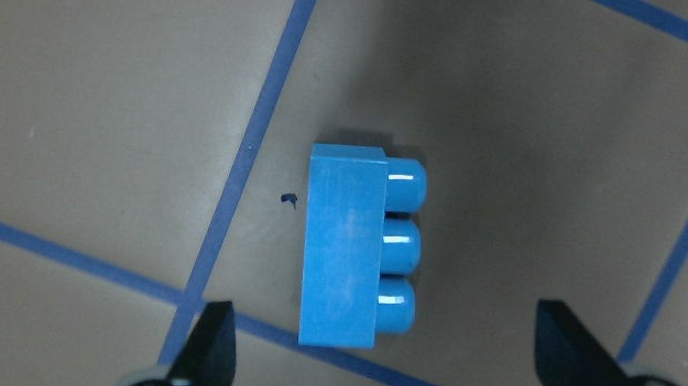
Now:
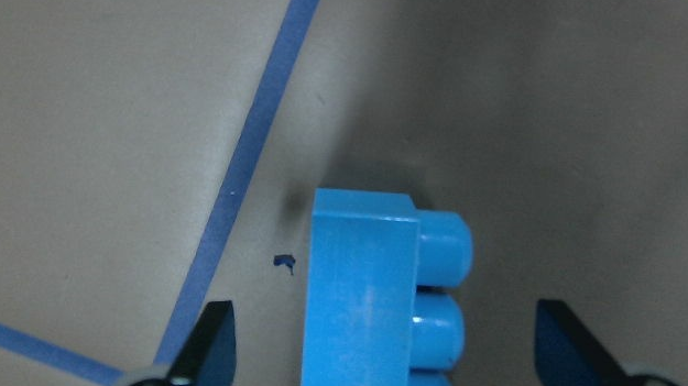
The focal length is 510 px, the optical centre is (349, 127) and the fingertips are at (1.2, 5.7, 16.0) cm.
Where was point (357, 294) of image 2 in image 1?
[342, 215]
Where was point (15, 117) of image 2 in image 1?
[85, 92]
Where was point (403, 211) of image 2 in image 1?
[376, 157]
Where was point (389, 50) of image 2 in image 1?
[368, 40]
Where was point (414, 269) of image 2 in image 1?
[383, 197]
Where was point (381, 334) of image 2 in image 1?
[360, 244]
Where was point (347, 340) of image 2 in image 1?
[335, 249]
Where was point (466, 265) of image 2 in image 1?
[421, 196]
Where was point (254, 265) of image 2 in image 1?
[267, 202]
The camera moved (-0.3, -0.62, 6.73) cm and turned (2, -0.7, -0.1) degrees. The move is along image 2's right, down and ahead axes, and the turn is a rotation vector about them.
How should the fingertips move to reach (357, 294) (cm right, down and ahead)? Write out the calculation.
Same point in image 1: (342, 215)
Lens distortion: small
With the camera's turn undone = (342, 215) rotated by (-2, 0.7, 0.1) degrees = (348, 233)
Shift in y = 233 - 294 = -61 px
Pixels from centre = 233 - 127 = 106 px
Depth = (focal length × move down - pixels from centre × move ahead) / shift = (510 × (-0.62) - 106 × 6.73) / (-61) = (-316.2 - 713.38) / (-61) = -1029.58 / (-61) = 16.9 cm
Right of the camera = (x - centre x) × depth / focal length = (357 - 349) × 16.9 / 510 = 0.3 cm
Down from the camera = (y - centre y) × depth / focal length = (294 - 127) × 16.9 / 510 = 5.5 cm
Offset = (right, down, depth) - fingertips = (0.3, 5.5, 16.9) - (1.2, 5.7, 16.0) = (-0.9, -0.2, 0.9) cm
Is that point where the fingertips would close? maybe
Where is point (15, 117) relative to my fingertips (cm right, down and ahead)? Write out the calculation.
Same point in image 1: (85, 92)
Lens distortion: small
With the camera's turn undone = (85, 92) rotated by (-2, 0.7, 0.1) degrees = (93, 110)
Shift in x = 93 - 15 = 78 px
Pixels from centre = 93 - 349 = -256 px
Depth = (focal length × move right - pixels from centre × move ahead) / shift = (510 × (-0.3) - (-256) × 6.73) / 78 = (-153 - (-1722.88)) / 78 = 1569.88 / 78 = 20.1 cm
Right of the camera = (x - centre x) × depth / focal length = (15 - 349) × 20.1 / 510 = -13.2 cm
Down from the camera = (y - centre y) × depth / focal length = (117 - 127) × 20.1 / 510 = -0.4 cm
Offset = (right, down, depth) - fingertips = (-13.2, -0.4, 20.1) - (1.2, 5.7, 16.0) = (-14.4, -6.1, 4.1) cm
Is that point where the fingertips would close? no
